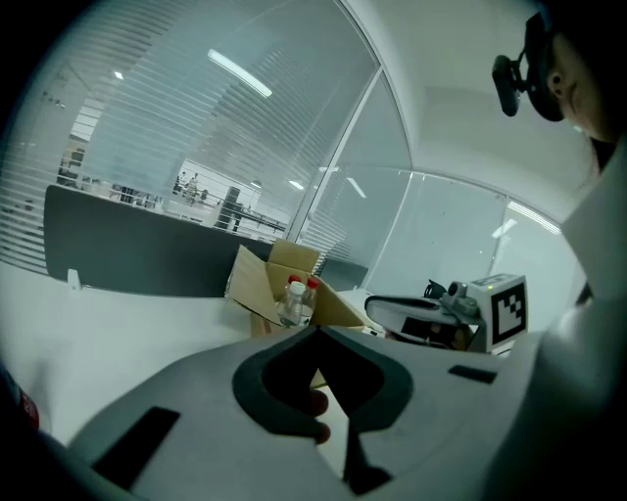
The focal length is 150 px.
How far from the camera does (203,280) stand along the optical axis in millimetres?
408

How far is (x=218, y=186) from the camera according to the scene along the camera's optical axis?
0.403 m

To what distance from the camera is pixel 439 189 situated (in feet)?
4.396

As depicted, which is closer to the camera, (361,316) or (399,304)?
(399,304)

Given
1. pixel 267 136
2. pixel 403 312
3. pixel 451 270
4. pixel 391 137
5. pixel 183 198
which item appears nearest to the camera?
pixel 403 312

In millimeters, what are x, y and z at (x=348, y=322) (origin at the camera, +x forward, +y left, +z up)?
(350, -82, -180)

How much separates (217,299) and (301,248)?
359 mm

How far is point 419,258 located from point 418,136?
1.471m

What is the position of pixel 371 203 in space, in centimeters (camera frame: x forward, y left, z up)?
(108.6, -43.7, 38.3)

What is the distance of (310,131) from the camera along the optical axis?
0.517 metres

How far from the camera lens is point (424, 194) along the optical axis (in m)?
1.443

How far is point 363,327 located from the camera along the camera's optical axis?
29.5cm

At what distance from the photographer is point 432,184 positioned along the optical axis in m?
1.392

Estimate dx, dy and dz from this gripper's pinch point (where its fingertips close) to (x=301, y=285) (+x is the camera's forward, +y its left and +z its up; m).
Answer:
(0.219, 0.041, -0.023)

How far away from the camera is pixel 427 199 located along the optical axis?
1.418 metres

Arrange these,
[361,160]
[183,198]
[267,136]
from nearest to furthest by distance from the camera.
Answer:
[183,198] < [267,136] < [361,160]

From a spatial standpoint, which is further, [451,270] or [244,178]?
[451,270]

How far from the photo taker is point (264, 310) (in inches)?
7.93

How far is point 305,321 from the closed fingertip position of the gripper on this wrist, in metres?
0.335

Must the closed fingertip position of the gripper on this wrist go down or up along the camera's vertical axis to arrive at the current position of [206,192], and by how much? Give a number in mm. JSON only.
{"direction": "up", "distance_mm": 240}

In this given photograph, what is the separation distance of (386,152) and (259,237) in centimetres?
115.7

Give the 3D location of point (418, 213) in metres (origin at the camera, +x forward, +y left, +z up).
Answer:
(1.463, -1.173, 0.434)

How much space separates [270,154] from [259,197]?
165 mm

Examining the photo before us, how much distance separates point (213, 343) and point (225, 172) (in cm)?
50.4

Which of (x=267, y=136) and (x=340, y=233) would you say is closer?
(x=267, y=136)

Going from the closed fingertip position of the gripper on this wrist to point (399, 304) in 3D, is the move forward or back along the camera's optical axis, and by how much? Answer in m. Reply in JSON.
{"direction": "forward", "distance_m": 0.043}

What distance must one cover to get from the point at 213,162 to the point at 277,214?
12.10 inches
